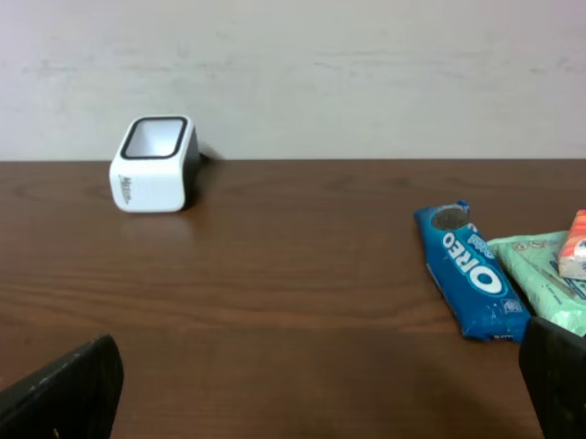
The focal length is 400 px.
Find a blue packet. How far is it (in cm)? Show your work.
Position in the image: (477, 292)
Edges: (441, 290), (495, 261)
Apparent span = √((495 - 441)² + (290 - 261)²) = 61 px
Physical span ≈ 5.2 cm
Depth = focal length × physical span / apparent span = 400 × 5.2 / 61 = 34.1 cm
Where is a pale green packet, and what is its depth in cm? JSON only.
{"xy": [584, 305], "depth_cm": 29.3}
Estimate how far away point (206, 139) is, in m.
0.614
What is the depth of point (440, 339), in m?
0.309
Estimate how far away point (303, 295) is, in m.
0.356
